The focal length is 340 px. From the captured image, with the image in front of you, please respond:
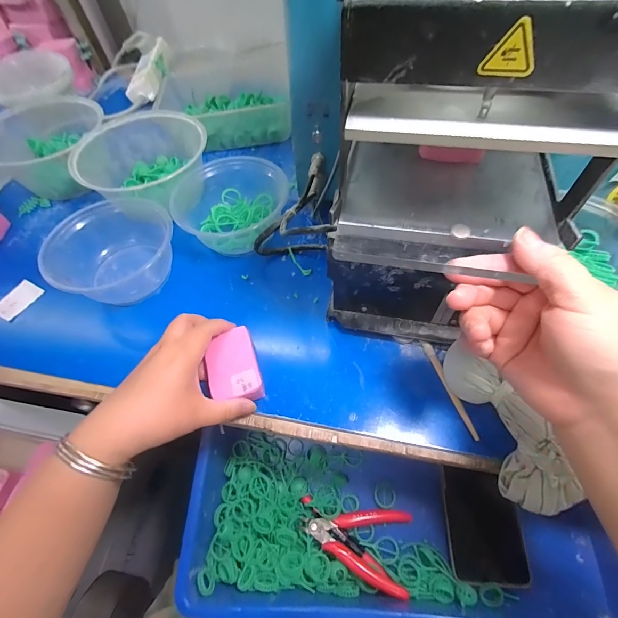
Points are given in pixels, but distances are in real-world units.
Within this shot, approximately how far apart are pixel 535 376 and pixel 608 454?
0.155ft

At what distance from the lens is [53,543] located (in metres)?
0.236

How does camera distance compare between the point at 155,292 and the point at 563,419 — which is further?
the point at 155,292

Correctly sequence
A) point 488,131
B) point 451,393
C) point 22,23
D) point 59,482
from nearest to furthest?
point 488,131, point 59,482, point 451,393, point 22,23

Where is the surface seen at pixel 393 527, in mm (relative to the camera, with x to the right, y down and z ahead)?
(95, 245, 379)

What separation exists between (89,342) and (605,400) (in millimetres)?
605

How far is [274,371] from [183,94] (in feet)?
1.666

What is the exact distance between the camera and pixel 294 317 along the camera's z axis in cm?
36.5

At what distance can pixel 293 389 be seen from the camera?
0.320m

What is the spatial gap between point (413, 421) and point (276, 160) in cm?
41.8

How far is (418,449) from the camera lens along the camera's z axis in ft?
0.954

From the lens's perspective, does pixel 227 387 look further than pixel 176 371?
Yes

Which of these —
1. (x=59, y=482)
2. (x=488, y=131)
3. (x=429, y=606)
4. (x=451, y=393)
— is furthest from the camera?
(x=429, y=606)

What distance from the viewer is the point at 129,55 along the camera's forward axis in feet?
2.216

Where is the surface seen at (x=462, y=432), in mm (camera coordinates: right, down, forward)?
(132, 106, 289)

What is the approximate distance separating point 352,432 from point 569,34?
0.280 meters

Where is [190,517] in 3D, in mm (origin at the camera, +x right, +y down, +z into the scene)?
(-121, 214, 345)

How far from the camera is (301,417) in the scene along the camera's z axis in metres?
0.306

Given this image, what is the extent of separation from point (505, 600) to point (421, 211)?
40.3 cm

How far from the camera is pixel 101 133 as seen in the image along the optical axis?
0.453 m

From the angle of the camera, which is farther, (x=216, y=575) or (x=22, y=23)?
(x=22, y=23)

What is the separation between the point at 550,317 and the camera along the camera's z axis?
0.177 metres

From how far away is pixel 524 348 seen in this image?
0.699 feet
